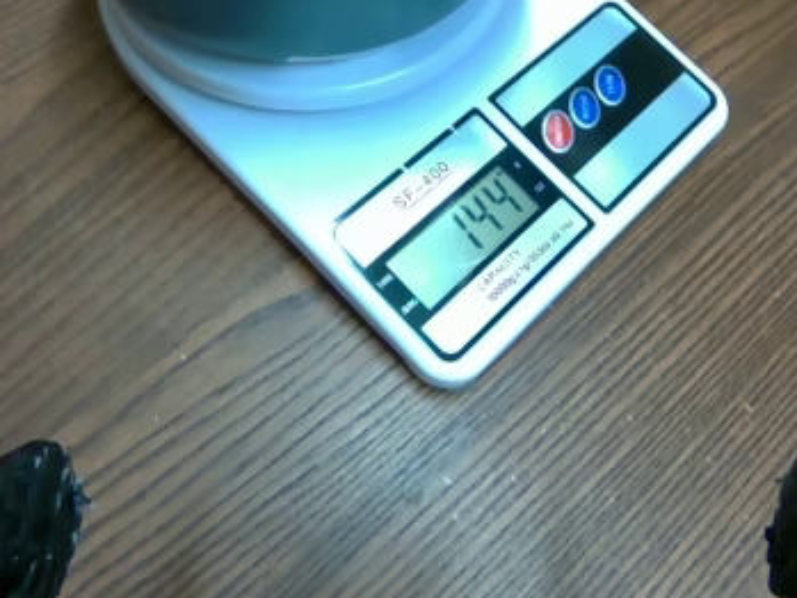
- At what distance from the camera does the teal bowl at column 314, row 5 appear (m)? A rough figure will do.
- Depth: 0.18 m.
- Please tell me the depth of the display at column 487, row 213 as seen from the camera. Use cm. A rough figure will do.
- Its depth is about 24 cm.
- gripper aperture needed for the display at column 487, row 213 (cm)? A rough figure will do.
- Best guess: 2 cm.
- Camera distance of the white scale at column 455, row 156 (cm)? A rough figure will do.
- I'd estimate 24 cm.
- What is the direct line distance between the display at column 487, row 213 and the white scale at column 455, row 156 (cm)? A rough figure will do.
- I get 2 cm.
